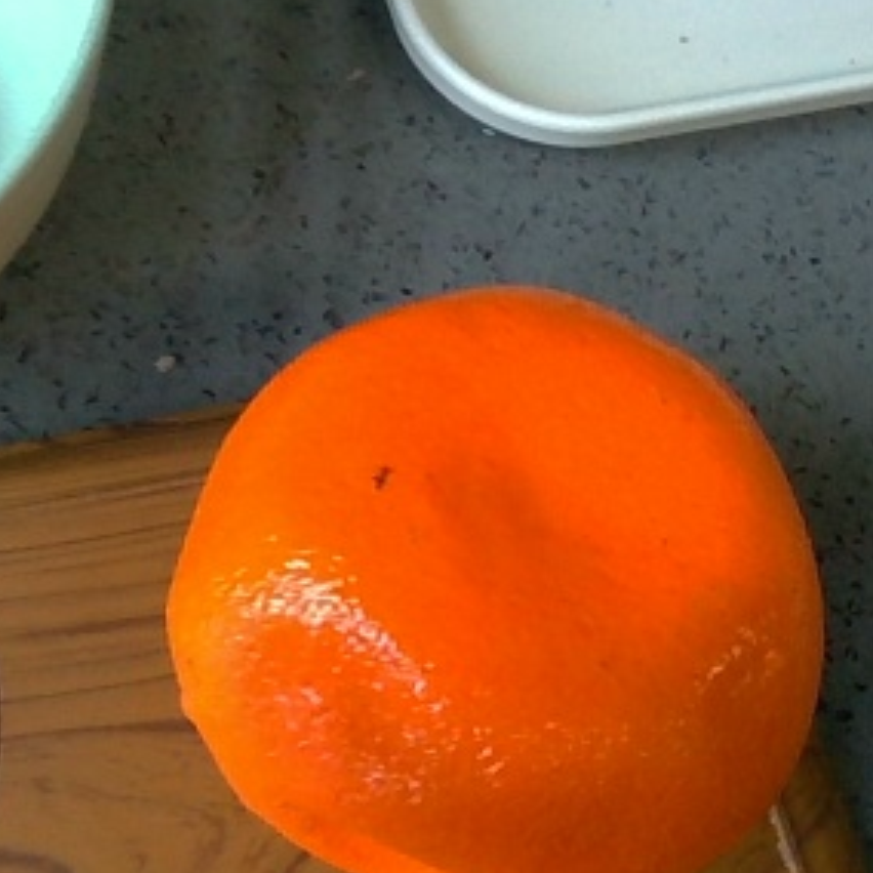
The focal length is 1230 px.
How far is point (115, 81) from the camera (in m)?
0.218
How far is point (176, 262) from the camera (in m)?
0.205
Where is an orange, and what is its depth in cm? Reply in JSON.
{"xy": [499, 597], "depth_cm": 11.6}
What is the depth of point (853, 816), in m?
0.188
